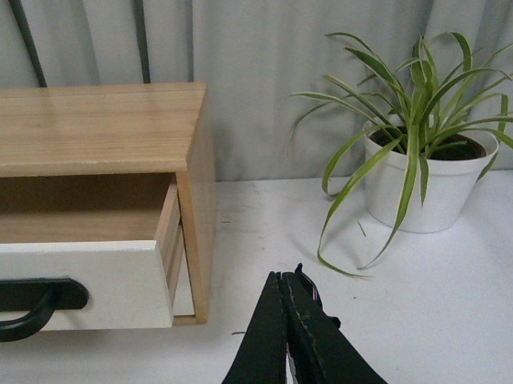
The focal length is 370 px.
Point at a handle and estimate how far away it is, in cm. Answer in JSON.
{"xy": [59, 292], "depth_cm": 24.4}
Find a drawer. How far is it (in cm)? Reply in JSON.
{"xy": [105, 233], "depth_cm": 35.7}
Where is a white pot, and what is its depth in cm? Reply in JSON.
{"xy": [452, 178], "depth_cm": 48.8}
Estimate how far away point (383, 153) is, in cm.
48.7
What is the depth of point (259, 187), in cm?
69.3
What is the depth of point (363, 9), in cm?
53.5
